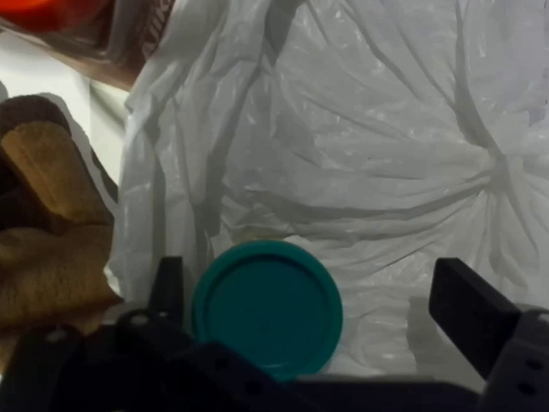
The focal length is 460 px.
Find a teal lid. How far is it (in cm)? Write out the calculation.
Location: (266, 302)
Edges: (205, 272), (339, 338)
Size in pixels = √((339 − 205)² + (338 − 272)²) = 149 px
True size ≈ 5.2 cm
Depth = focal length × true size ÷ size in pixels = 460 × 5.2 ÷ 149 = 16.1 cm
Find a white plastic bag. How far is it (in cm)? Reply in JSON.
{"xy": [378, 120], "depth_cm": 19.8}
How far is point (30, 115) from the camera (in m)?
0.195
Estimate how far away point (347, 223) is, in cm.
20.3
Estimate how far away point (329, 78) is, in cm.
20.1
